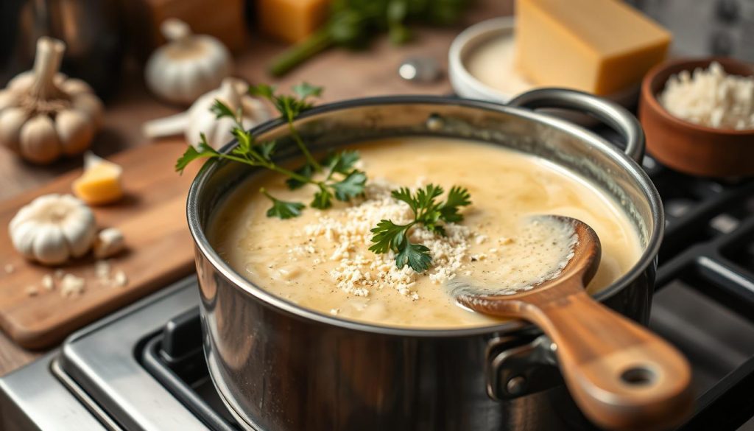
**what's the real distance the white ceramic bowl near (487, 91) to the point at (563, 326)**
roughly 14.8 inches

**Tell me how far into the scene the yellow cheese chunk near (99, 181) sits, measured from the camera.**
32.7 inches from the camera.

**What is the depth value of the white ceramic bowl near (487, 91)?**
Depth: 34.8 inches.

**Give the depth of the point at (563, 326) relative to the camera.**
The camera is 20.9 inches from the point at (563, 326).

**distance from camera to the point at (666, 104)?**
Maybe 33.1 inches.

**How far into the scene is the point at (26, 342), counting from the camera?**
About 28.9 inches.

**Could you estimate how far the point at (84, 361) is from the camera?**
Around 27.0 inches.

